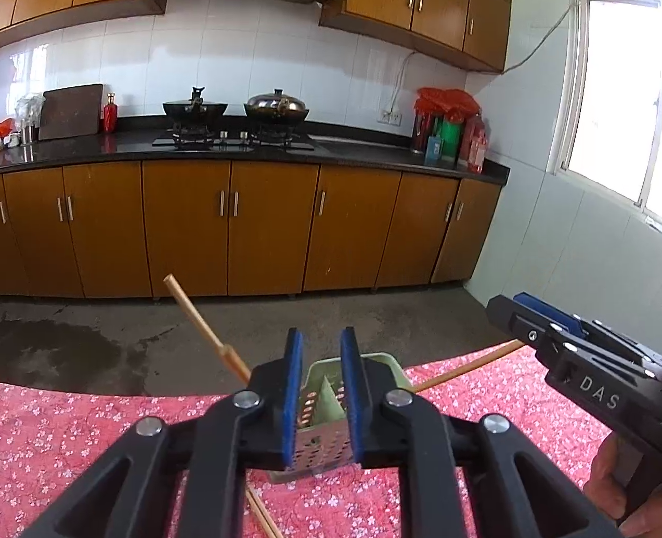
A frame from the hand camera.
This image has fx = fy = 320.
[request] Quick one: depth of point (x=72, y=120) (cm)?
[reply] 118.1
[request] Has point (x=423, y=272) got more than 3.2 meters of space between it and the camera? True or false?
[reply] False
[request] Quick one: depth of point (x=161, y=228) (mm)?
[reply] 1236
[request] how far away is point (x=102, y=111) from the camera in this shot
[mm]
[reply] 1273
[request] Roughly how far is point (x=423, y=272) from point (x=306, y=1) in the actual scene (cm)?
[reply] 175.8
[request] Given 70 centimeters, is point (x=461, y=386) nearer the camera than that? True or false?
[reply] True
